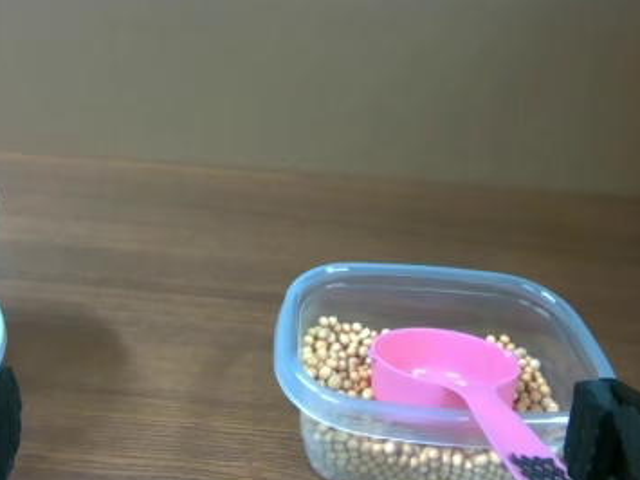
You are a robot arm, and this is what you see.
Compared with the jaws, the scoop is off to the right.
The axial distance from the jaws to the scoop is 184 mm.
